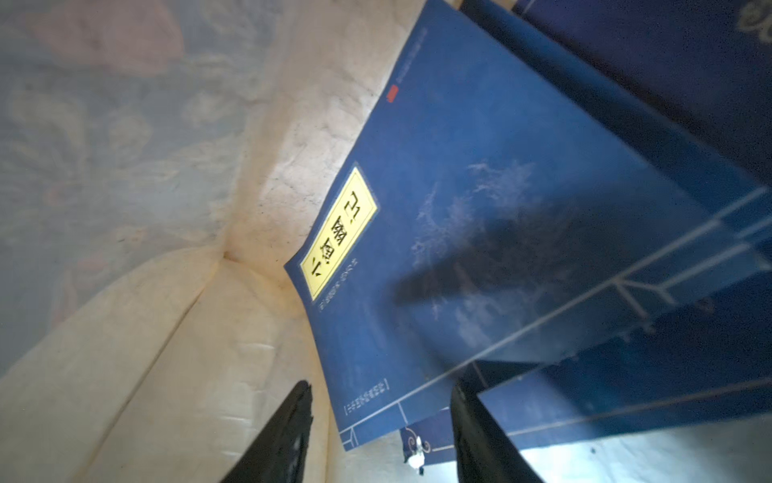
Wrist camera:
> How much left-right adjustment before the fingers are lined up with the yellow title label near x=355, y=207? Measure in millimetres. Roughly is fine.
15 left
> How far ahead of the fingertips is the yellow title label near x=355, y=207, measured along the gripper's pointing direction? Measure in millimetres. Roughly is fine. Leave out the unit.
76
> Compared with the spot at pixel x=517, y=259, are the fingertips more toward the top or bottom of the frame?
bottom
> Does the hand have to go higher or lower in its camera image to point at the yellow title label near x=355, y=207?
up
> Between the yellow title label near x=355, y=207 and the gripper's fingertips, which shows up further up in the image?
the yellow title label near x=355, y=207
